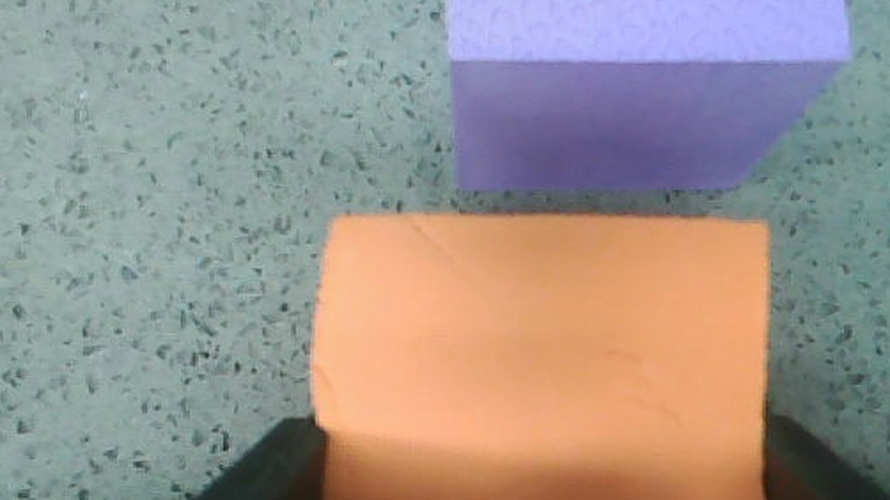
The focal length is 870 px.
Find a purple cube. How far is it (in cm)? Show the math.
Position in the image: (644, 34)
Opposite edges: (451, 39), (848, 39)
Span in the image = 848 - 451 = 397 px
Actual span ~ 5.9 cm
Distance from the camera = focal length * actual span / span in the image = 870 * 5.9 / 397 = 12.9 cm
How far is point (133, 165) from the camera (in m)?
0.184
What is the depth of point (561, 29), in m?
0.129
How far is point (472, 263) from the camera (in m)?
0.116
